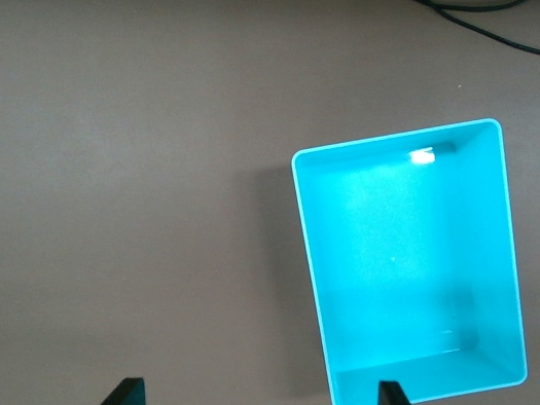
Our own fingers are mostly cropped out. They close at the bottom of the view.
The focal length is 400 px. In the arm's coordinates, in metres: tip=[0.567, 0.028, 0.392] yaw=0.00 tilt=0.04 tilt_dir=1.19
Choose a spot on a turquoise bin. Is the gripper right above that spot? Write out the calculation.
Turquoise bin: at (406, 212)
Spot straight below the gripper: (277, 265)
Error right in the picture ~ 0.181 m
Error up in the picture ~ 0.071 m
Picture right, in the arm's axes = (cos(yaw), sin(yaw)) = (cos(0.00), sin(0.00)) = (1.000, 0.000)
Picture up, in the arm's axes = (-sin(yaw), cos(yaw)) = (0.000, 1.000)
Move = error right * picture right + error up * picture up = 0.181 * (1.000, 0.000) + 0.071 * (0.000, 1.000) = (0.181, 0.071) m
Target = tip + move = (0.567, 0.028) + (0.181, 0.071) = (0.748, 0.099) m
Length of the move = sqrt(0.181**2 + 0.071**2) = 0.194 m
Lined up (within 0.02 m)? 0.194 >= 0.02, so no
